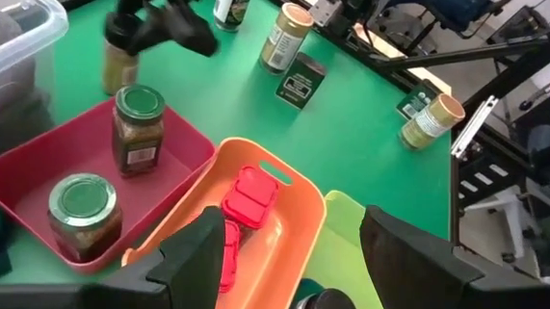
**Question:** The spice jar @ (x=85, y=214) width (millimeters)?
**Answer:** roughly 50 mm

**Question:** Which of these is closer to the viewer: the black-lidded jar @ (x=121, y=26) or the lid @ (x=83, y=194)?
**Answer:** the lid

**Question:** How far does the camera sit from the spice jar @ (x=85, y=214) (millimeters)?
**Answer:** roughly 227 mm

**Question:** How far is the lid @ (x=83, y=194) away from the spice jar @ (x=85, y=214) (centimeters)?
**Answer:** roughly 1.6 cm

